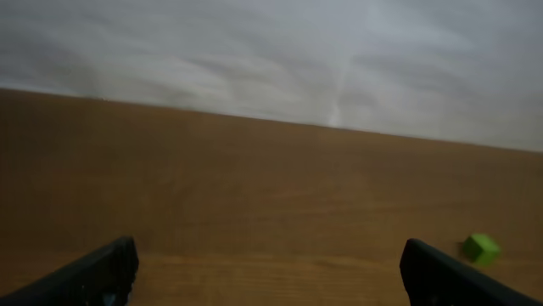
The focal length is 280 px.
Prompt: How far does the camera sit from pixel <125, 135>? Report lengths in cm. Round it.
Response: Approximately 48 centimetres

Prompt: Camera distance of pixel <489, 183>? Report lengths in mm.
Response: Approximately 559 millimetres

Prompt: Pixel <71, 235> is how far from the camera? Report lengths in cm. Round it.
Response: Approximately 29 centimetres

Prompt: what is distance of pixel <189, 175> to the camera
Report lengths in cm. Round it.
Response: Approximately 41 centimetres

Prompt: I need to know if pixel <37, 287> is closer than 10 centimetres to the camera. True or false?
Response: True

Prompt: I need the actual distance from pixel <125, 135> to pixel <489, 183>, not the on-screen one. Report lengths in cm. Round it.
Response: Approximately 72 centimetres

